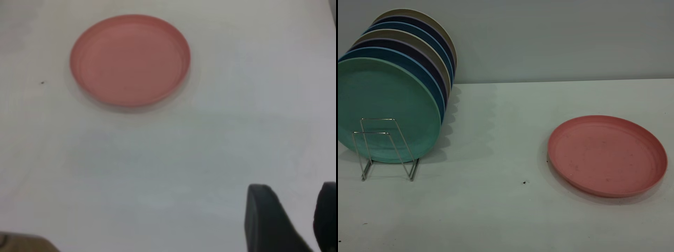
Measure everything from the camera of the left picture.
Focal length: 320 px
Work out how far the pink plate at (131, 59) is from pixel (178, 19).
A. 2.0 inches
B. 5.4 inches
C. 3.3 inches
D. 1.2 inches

B

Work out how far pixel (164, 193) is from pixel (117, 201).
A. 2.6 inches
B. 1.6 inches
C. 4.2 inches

A

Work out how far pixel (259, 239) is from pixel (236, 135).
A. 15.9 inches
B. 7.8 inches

A

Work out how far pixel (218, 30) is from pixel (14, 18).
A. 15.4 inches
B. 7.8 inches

A

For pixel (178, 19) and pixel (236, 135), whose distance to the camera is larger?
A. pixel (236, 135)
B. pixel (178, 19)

B

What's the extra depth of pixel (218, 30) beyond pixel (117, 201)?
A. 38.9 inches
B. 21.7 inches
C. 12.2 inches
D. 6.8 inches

D

